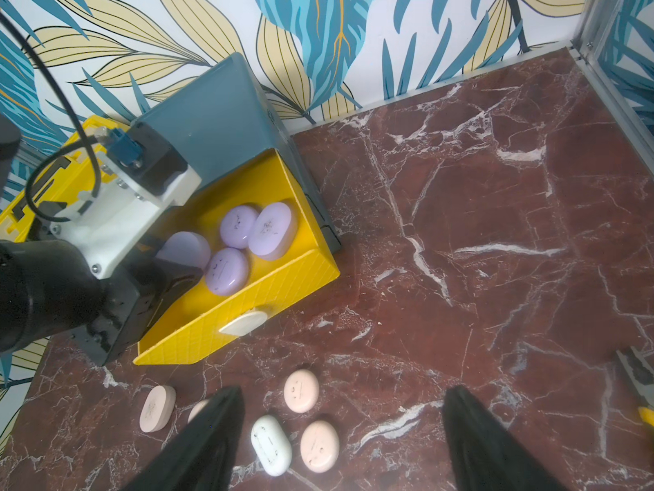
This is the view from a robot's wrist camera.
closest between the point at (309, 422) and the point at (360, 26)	point at (309, 422)
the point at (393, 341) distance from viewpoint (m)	0.376
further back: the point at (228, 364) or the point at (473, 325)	point at (228, 364)
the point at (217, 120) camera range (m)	0.334
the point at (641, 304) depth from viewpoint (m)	0.293
